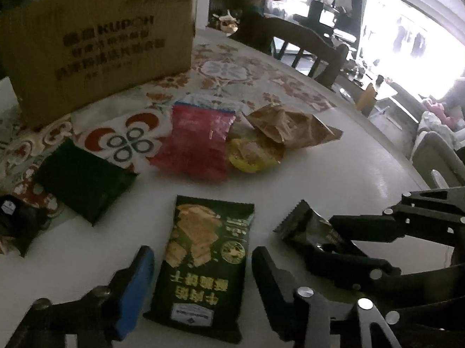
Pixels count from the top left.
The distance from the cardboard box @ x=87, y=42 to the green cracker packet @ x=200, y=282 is 9.3 inches.
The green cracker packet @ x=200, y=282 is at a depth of 4.2 inches.
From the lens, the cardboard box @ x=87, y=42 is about 6.0 inches away.
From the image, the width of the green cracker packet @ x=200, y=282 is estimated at 1.8 inches.
